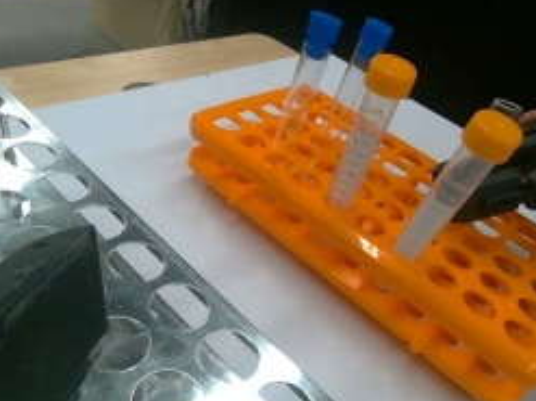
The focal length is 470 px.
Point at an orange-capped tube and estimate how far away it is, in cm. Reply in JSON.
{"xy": [493, 135], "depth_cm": 17.9}
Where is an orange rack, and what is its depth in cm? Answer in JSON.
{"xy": [471, 302], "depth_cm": 23.6}
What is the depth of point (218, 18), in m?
1.387
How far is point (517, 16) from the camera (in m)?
0.945
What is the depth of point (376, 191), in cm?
27.9
